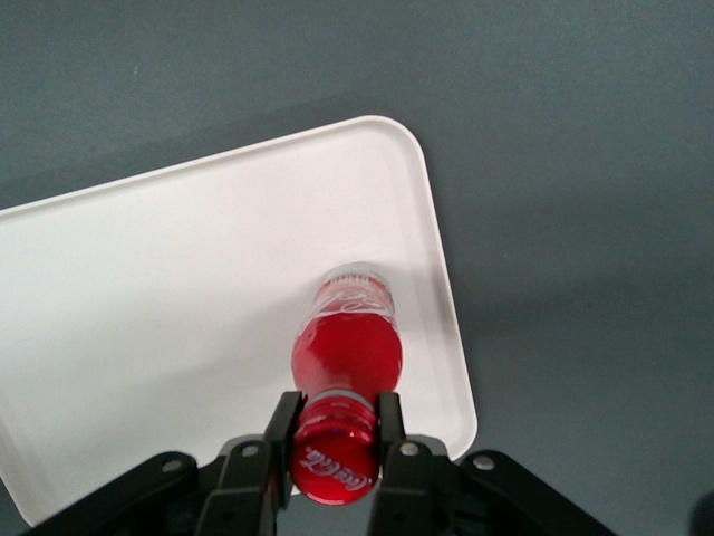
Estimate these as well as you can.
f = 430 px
(1) how far is it the spot at [385, 207] to the spot at [621, 123]
Options: 0.169 m | 0.091 m | 0.026 m | 0.048 m
Solution: 0.169 m
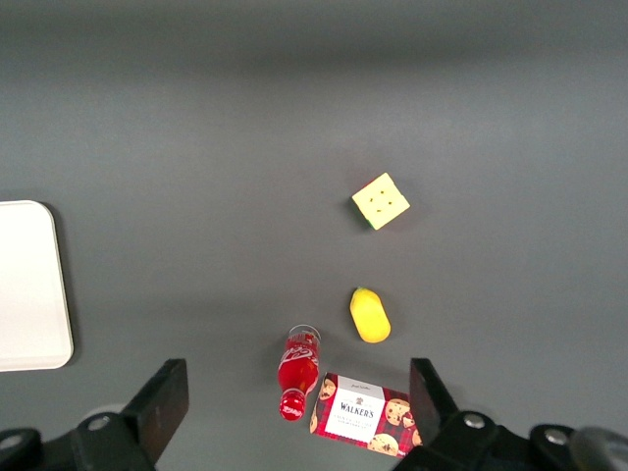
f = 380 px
(2) how far is it the spot at [360, 313] to the spot at [53, 351]
Options: 1.023 m | 0.490 m
Solution: 0.490 m
